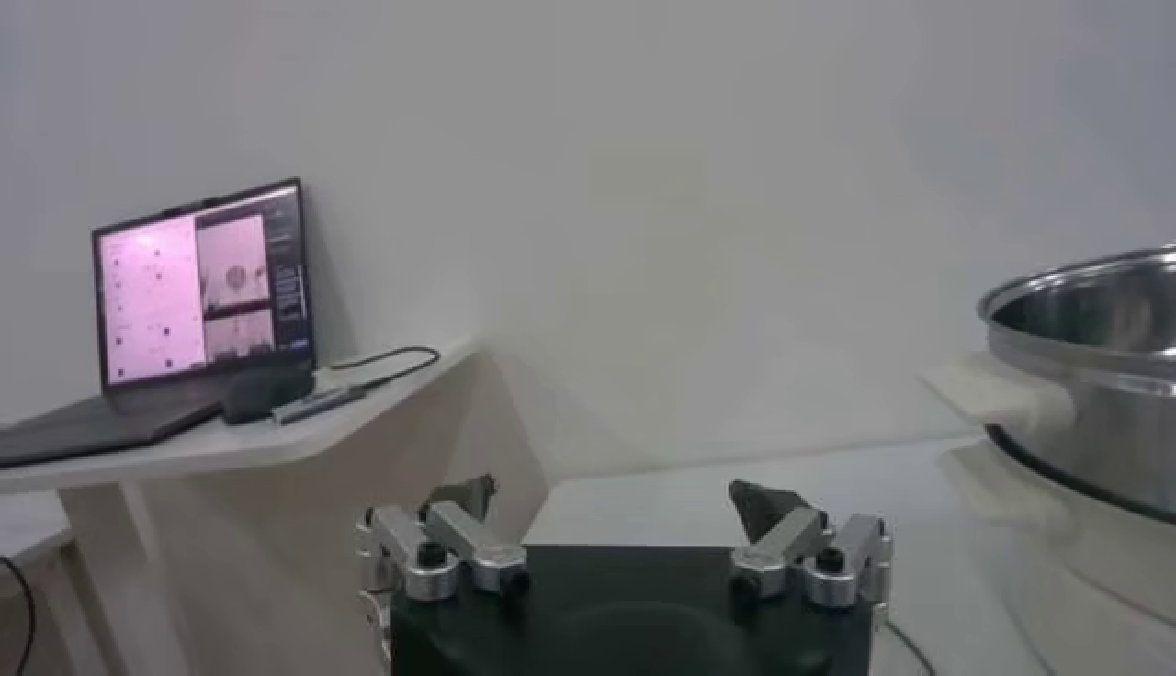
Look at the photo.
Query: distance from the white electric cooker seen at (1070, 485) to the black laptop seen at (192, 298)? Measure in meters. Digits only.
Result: 1.023
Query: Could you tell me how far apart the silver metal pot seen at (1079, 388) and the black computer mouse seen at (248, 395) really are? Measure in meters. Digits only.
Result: 0.642
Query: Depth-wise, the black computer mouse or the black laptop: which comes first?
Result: black computer mouse
